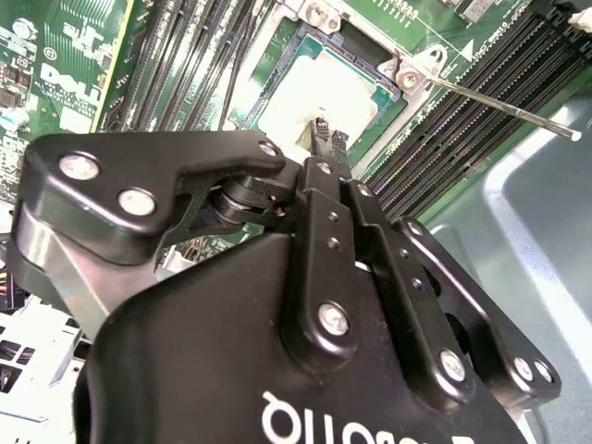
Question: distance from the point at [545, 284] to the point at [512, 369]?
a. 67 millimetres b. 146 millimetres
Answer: a.

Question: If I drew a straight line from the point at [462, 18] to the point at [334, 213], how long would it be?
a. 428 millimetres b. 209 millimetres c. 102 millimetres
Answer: c.

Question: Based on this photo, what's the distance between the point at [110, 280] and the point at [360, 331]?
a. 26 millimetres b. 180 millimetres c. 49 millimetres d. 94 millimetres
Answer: c.

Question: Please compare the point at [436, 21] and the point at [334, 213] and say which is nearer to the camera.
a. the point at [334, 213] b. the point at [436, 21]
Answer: a.

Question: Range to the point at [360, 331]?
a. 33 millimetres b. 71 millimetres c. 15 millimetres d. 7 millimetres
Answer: b.

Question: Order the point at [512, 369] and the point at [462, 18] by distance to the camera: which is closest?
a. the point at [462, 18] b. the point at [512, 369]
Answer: b.

